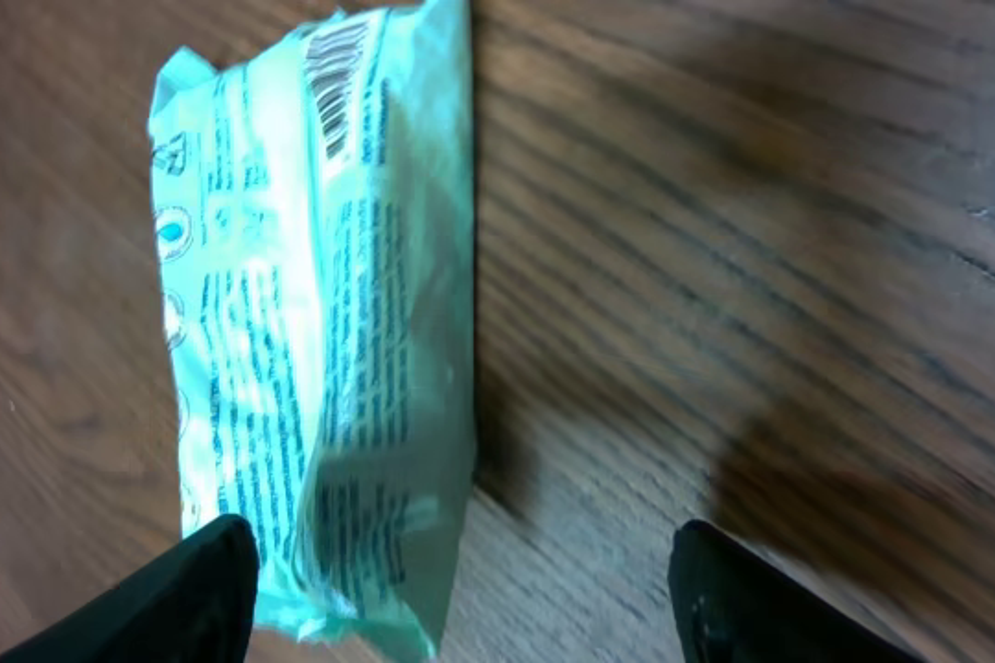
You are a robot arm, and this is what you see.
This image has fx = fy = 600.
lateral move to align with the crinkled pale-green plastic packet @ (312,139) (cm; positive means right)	-2.7
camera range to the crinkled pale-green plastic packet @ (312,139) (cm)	10.3
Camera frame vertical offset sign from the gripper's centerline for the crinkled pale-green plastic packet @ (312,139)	up
